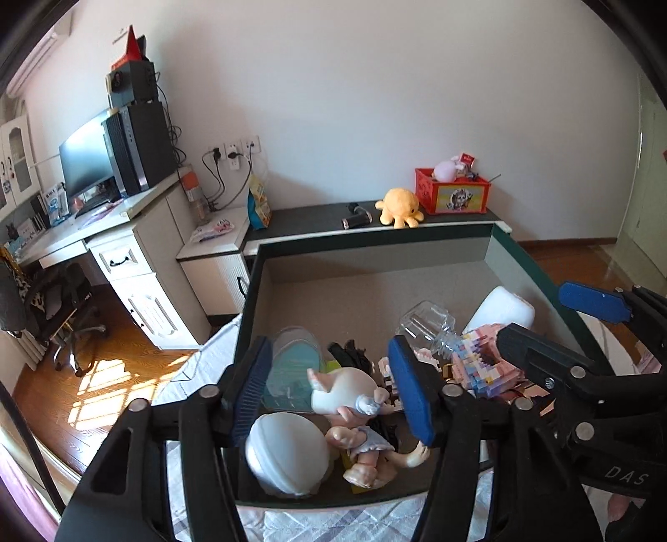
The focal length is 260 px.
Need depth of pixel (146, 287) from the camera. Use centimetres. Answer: 82.0 cm or so.
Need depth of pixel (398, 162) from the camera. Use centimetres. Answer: 112.8 cm or so.
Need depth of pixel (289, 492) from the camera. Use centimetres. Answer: 9.1 cm or so.
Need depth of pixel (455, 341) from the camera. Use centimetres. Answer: 18.0 cm or so.
